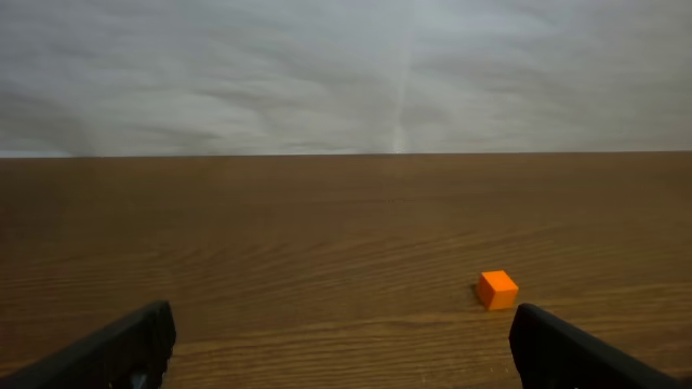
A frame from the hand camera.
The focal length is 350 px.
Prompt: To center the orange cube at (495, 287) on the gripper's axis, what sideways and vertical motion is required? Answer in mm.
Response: right 140 millimetres, then down 157 millimetres

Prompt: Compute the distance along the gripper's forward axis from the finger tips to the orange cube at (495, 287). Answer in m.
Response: 0.201 metres

